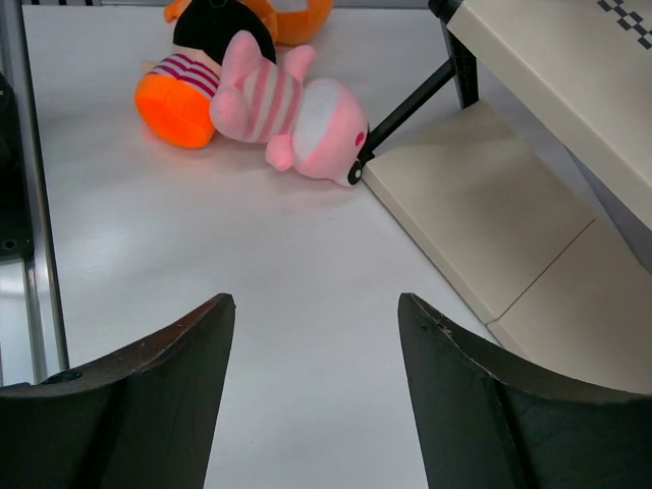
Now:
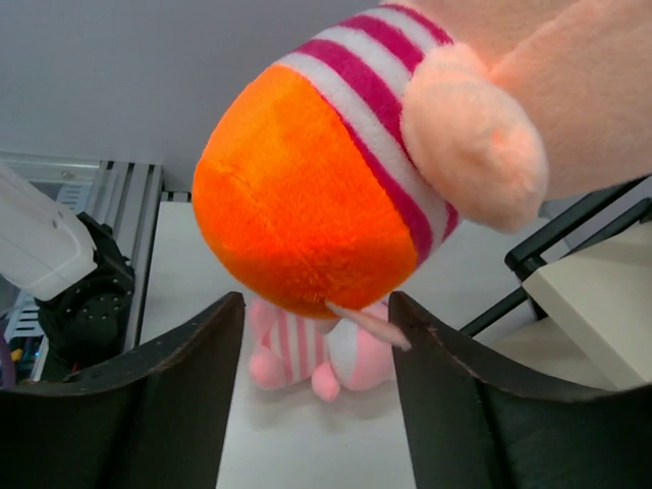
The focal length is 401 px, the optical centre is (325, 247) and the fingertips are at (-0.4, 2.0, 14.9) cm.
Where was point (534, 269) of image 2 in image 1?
[458, 5]
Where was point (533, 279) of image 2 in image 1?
[458, 16]
